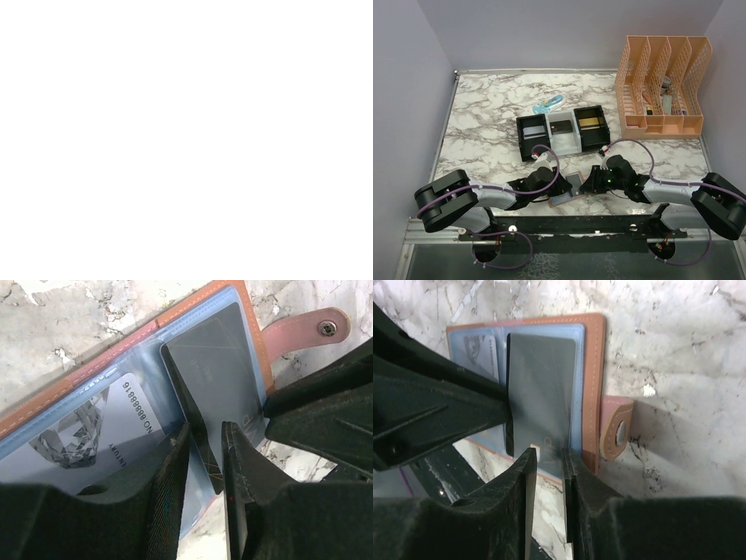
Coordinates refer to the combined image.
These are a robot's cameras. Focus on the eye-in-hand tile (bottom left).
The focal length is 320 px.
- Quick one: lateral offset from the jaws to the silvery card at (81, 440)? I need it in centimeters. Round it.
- left 5 cm
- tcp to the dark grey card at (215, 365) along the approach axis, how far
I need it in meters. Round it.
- 0.03 m
